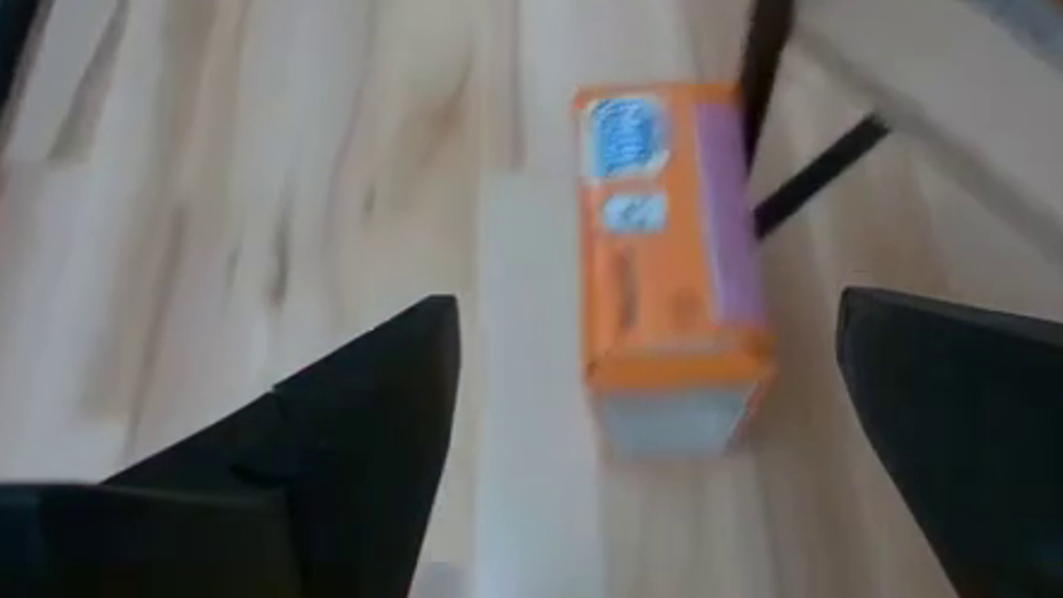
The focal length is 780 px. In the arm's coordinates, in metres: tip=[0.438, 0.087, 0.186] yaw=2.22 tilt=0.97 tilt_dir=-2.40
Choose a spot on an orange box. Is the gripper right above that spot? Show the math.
Orange box: pixel (676, 331)
Where the gripper would land: (683, 561)
Gap right in the picture ≈ 0.004 m
Gap up in the picture ≈ 0.021 m
Picture right, in the arm's axes = (cos(yaw), sin(yaw)) = (cos(2.22), sin(2.22)) = (-0.605, 0.797)
Picture up, in the arm's axes = (-sin(yaw), cos(yaw)) = (-0.797, -0.605)
Move = gap right · picture right + gap up · picture up = 0.004 · (-0.605, 0.797) + 0.021 · (-0.797, -0.605) = (-0.019, -0.010) m
Goal = tip + move = (0.438, 0.087) + (-0.019, -0.010) = (0.419, 0.077) m
Length of the move = √((-0.019)² + (-0.010)²) = 0.021 m
Lined up (within 0.02 m)? 0.021 ≥ 0.02, so no
